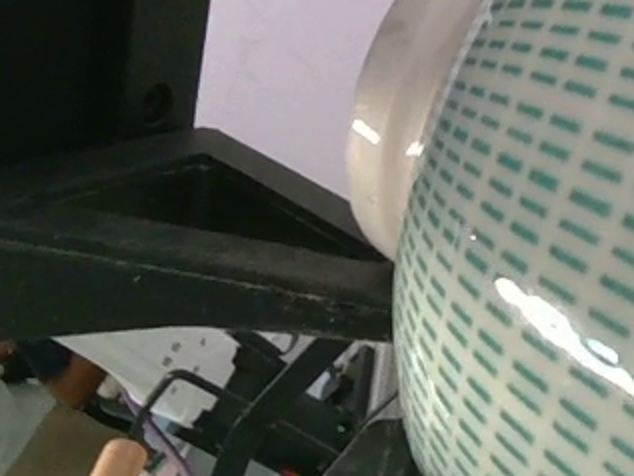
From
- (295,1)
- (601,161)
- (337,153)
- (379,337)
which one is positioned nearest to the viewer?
(601,161)

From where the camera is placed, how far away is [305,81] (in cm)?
87.0

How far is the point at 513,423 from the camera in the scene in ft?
0.24

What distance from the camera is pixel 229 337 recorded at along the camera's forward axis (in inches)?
25.05

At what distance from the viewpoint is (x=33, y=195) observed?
13.3cm

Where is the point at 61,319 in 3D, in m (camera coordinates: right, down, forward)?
(-0.032, 0.010, 0.123)

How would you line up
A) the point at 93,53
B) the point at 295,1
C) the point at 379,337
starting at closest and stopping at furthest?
1. the point at 379,337
2. the point at 93,53
3. the point at 295,1

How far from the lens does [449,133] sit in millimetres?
83

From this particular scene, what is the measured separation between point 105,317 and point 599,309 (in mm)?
75

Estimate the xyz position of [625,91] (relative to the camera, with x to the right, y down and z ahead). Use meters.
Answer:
(0.024, -0.011, 0.064)

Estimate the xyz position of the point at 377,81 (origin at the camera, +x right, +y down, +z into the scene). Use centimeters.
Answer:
(0.7, -1.8, 10.0)

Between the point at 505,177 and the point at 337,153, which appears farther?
the point at 337,153

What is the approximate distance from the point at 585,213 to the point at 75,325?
3.08 inches

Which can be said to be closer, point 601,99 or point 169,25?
point 601,99

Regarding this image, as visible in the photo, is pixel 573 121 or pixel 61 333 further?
pixel 61 333

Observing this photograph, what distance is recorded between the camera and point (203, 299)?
0.12 metres

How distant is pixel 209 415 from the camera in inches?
24.80

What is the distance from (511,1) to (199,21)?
0.319 ft

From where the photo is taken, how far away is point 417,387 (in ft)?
0.29

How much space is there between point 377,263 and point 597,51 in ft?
0.22

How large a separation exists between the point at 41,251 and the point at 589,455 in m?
0.08

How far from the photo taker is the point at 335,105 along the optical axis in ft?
2.89

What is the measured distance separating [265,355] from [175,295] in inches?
21.43
